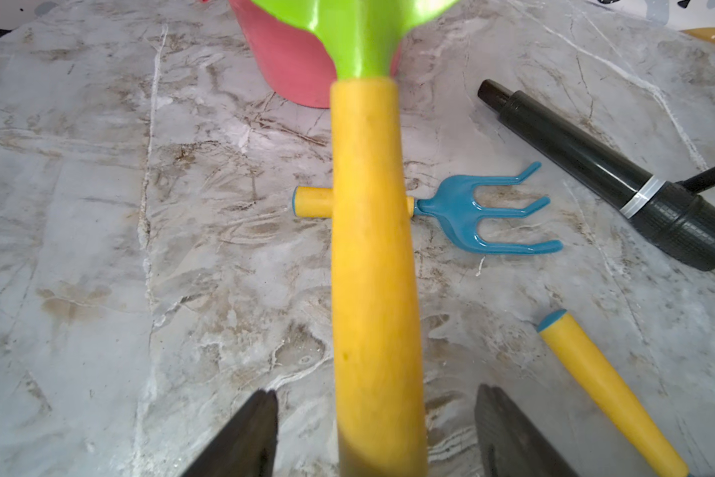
In which direction, right or left, would the yellow handle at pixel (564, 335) travel across the frame if it were taken away from the middle? right
To drag a selection box from the center of the yellow handle to the center of the black microphone in top-origin pixel coordinates, would the y displacement be positive or negative? negative
If the next step is backing off from the yellow handle, which way, left or right in the camera image, should the gripper head? left
If the photo is trimmed a little at a time from the bottom, which of the yellow handle or the black microphone gets cut off first? the yellow handle
